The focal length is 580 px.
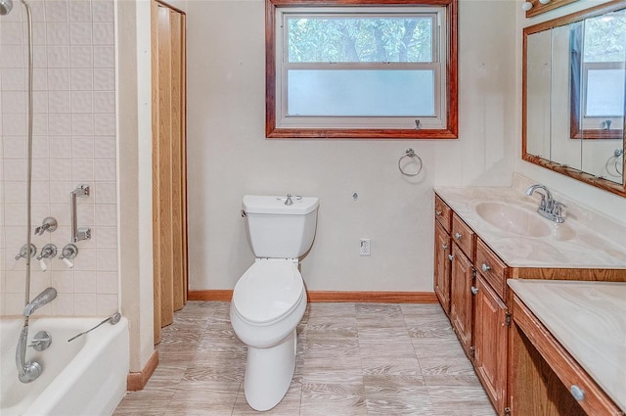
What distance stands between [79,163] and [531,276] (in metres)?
1.95

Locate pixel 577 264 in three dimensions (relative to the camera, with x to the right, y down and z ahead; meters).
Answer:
(0.95, 0.20, 2.07)

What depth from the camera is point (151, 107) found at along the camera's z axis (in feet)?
9.37

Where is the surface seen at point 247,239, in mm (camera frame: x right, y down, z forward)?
(-404, 194, 3584)

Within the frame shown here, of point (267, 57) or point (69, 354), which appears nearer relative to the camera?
point (69, 354)

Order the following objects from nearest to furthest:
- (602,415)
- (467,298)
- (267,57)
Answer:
(602,415) < (467,298) < (267,57)

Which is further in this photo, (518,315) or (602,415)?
(518,315)

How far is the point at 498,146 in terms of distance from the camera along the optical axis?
146 inches

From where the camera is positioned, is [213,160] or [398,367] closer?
[398,367]

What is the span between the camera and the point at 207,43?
12.1 feet

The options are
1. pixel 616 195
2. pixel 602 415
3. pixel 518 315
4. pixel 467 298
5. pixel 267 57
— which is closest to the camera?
pixel 602 415

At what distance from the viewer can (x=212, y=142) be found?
377cm

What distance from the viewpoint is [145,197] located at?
274 centimetres

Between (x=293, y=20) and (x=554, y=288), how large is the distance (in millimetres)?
2482

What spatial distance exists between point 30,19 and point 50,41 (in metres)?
0.13

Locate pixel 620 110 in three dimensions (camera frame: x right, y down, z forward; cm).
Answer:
(124, -39, 232)

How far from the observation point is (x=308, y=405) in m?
2.61

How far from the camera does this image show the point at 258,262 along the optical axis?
128 inches

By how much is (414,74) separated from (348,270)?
1.35 meters

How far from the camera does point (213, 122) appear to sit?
3748mm

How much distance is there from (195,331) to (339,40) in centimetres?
203

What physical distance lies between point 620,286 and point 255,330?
1.44 m

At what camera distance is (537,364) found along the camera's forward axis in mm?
2092
